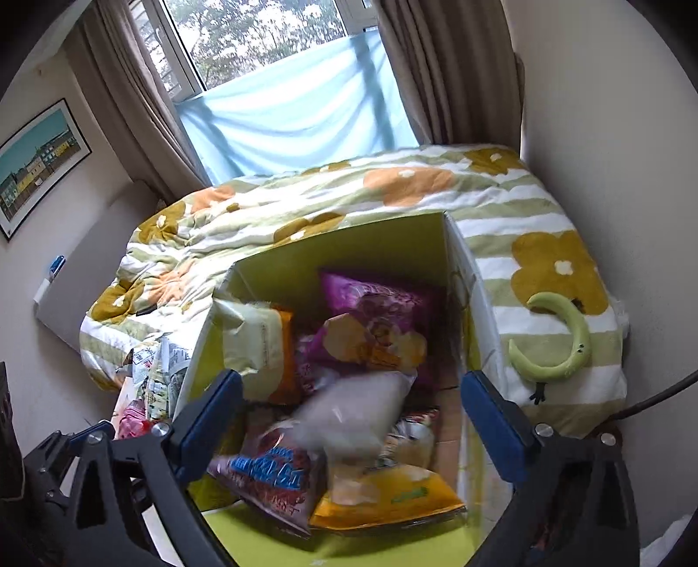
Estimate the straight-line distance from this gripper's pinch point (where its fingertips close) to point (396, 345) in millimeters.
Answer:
108

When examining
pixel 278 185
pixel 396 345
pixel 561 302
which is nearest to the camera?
pixel 396 345

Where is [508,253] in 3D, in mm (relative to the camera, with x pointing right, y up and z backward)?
(363, 100, -528)

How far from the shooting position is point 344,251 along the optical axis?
0.897ft

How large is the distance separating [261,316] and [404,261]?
15.3cm

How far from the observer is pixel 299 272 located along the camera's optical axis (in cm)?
29.2

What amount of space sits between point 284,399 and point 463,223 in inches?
23.03

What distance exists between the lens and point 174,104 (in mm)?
952

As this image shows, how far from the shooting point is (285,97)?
102.1 cm

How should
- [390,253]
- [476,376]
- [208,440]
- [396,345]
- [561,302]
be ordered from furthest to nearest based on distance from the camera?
[561,302]
[390,253]
[396,345]
[476,376]
[208,440]

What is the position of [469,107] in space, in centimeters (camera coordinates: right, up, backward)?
(52.1, 82.7, -85.8)

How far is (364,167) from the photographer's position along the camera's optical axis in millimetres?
904

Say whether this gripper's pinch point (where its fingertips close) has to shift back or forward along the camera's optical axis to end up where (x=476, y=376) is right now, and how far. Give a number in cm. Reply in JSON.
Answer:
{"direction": "back", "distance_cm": 2.8}

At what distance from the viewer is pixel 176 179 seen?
1183 millimetres

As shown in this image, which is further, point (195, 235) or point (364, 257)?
point (195, 235)

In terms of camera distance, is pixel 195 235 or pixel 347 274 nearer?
pixel 347 274

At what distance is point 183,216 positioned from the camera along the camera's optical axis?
3.507ft

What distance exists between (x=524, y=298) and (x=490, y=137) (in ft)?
2.994

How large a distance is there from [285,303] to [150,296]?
904mm

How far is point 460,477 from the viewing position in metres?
0.182

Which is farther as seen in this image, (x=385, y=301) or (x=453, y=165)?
(x=453, y=165)

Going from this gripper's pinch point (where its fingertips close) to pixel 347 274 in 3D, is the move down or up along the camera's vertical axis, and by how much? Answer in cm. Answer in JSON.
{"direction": "up", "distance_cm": 6.0}

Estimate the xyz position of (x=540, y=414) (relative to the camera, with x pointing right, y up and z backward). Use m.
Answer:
(0.329, -0.202, -0.338)

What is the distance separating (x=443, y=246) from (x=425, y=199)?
535 millimetres

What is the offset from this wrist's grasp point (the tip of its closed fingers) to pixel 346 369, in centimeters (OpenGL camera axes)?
(-0.4, -3.2, -11.7)

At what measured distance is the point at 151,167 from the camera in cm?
110.4

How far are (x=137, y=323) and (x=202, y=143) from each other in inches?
42.66
